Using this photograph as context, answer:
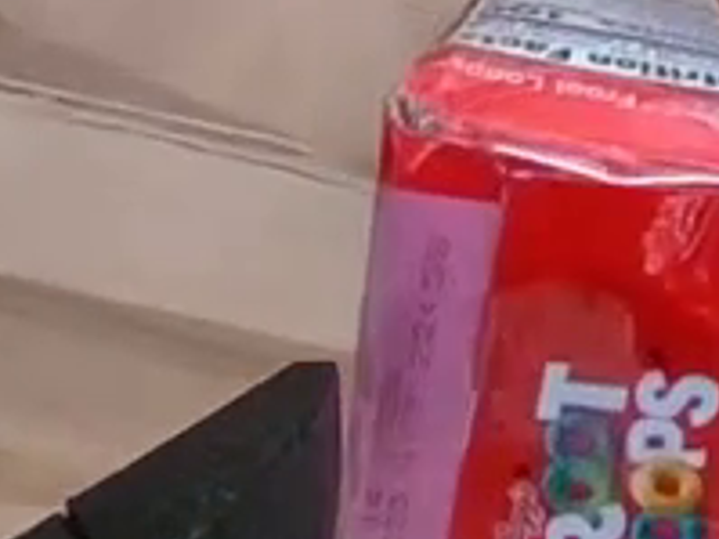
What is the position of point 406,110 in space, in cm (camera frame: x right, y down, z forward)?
(0.5, -1.5, 10.7)

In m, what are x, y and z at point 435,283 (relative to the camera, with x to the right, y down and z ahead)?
(0.007, 0.001, 0.109)

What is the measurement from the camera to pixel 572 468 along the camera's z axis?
4.44 inches

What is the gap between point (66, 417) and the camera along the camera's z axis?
27.7 cm

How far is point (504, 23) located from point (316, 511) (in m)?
0.060

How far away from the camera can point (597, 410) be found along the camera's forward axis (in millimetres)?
110

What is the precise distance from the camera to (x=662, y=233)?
0.103 meters

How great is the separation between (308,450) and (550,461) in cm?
3.1

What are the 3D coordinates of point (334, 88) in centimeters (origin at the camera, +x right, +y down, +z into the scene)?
(-0.4, -3.6, 23.5)

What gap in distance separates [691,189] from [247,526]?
49 mm

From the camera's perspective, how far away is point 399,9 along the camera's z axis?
0.743ft

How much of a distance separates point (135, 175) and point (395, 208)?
15.3 cm

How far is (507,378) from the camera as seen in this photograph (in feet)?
0.363

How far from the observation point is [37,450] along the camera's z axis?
28.1 cm

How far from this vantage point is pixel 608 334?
0.107 m

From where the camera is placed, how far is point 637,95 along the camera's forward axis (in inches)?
4.40

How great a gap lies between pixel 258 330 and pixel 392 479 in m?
0.143
